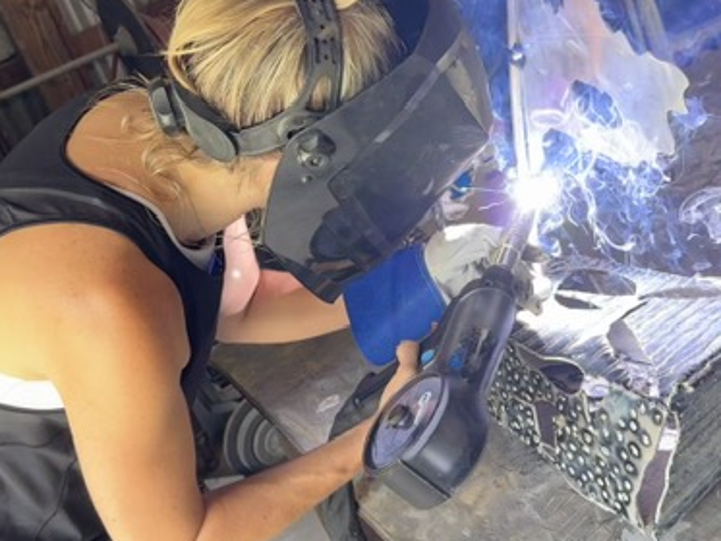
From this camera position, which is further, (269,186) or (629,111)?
(629,111)

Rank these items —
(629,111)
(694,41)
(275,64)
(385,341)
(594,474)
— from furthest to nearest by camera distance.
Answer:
(694,41)
(629,111)
(385,341)
(594,474)
(275,64)

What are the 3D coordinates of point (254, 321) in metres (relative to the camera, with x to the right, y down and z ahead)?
(-0.25, 0.12, 2.03)

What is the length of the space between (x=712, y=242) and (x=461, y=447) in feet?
3.47

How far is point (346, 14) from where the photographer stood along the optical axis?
126 centimetres

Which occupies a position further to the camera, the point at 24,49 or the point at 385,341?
the point at 24,49

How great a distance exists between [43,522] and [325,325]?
805 mm

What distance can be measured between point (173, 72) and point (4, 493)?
73cm

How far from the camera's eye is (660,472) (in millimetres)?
1314

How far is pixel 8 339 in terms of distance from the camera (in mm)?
1245

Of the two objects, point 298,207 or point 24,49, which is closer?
point 298,207

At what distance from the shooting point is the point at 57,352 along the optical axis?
118 centimetres

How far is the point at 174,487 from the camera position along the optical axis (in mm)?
1276

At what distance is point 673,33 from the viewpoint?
3.89 metres

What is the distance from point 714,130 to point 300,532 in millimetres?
2026

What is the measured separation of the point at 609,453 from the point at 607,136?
103 cm

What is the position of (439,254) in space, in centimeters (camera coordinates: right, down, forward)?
(16, -3, 171)

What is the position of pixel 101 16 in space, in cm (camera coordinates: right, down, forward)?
(-117, -115, 396)

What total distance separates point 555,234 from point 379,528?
82cm

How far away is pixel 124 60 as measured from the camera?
3.75m

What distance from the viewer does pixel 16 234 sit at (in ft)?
4.17

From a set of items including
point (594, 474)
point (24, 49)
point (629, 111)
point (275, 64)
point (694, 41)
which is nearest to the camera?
point (275, 64)

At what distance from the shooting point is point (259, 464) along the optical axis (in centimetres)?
328
